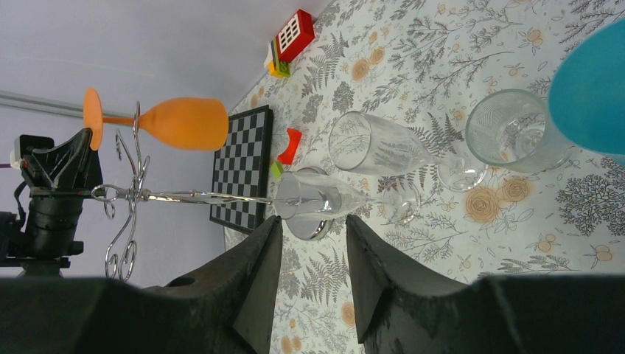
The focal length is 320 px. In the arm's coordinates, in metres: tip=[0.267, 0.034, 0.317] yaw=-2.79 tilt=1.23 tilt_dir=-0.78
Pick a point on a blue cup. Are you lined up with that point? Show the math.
Blue cup: pixel (587, 91)
Where the gripper would land, going straight down: (535, 222)
Offset right in the picture ≈ 0.081 m
Offset up in the picture ≈ 0.078 m
Picture right, in the arm's axes = (cos(yaw), sin(yaw)) = (cos(-2.79), sin(-2.79)) = (-0.939, -0.344)
Picture up, in the arm's axes = (-sin(yaw), cos(yaw)) = (0.344, -0.939)
Move = offset right · picture right + offset up · picture up = 0.081 · (-0.939, -0.344) + 0.078 · (0.344, -0.939) = (-0.049, -0.101) m
Target = tip + move = (0.267, 0.034) + (-0.049, -0.101) = (0.218, -0.067) m
Distance to move = √((-0.049)² + (-0.101)²) = 0.112 m
Lined up (within 0.02 m)? 0.112 ≥ 0.02, so no
